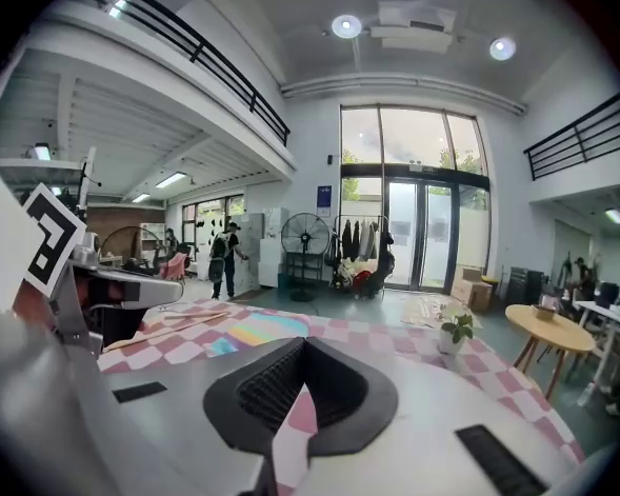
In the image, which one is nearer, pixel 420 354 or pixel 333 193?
pixel 420 354

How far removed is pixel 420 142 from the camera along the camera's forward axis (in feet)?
9.315

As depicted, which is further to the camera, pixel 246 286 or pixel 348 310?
pixel 246 286

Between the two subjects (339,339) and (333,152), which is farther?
(333,152)

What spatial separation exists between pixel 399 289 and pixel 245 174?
447.3 centimetres

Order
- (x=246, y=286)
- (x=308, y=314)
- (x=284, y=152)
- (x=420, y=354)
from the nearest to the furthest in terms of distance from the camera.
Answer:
(x=420, y=354) < (x=308, y=314) < (x=284, y=152) < (x=246, y=286)

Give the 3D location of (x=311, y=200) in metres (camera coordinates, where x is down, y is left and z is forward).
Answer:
(-1.019, -0.023, 3.356)

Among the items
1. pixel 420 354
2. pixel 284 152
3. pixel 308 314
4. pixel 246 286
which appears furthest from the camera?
pixel 246 286

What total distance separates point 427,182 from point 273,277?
151.47 inches

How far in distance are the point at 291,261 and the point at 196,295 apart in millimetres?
2264

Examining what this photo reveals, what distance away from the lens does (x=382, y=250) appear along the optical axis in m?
2.957

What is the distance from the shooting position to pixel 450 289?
8.900 ft

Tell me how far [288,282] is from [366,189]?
8.588ft

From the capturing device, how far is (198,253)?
408.5cm

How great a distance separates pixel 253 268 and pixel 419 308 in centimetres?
330.6

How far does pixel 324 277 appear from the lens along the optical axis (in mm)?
3315

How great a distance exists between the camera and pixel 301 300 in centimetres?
249.5

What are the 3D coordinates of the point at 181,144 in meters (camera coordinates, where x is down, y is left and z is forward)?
(-1.736, 2.076, 1.931)

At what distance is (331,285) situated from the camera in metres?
3.171

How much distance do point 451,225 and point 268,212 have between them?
154.19 inches

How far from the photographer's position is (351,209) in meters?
3.388

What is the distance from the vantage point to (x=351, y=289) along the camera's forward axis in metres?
2.973

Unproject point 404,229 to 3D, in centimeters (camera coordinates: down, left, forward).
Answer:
(-42.2, -200.1, 308.3)
